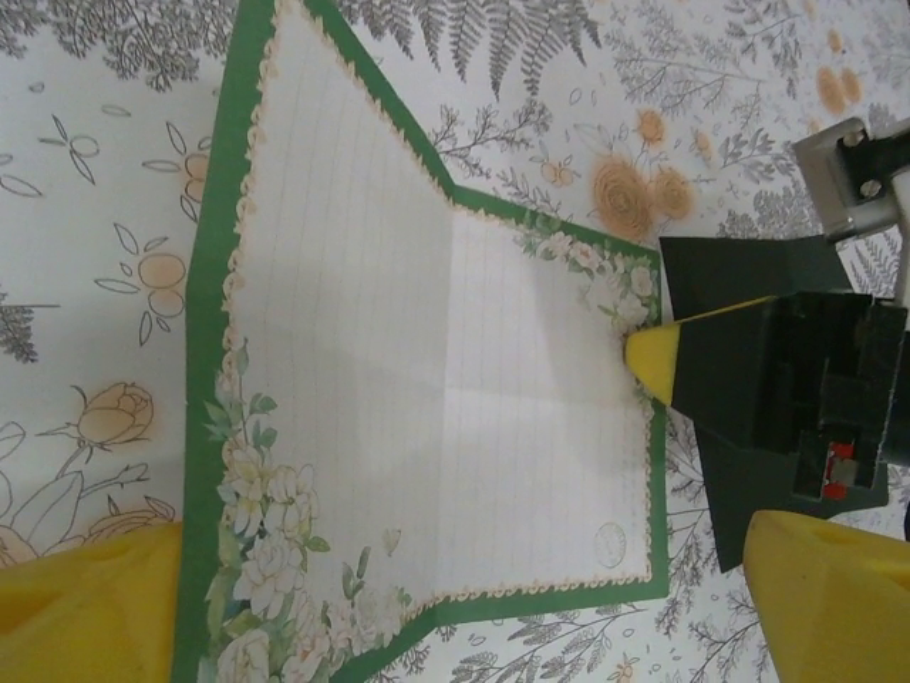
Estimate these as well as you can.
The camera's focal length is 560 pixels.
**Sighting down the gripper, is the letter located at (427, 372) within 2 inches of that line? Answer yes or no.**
yes

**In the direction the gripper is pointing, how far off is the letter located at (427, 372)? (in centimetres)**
11.0 centimetres.

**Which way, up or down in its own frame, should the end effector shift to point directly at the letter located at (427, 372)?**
Down.

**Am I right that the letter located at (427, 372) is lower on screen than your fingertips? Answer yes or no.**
No.

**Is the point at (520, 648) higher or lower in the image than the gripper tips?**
Lower.

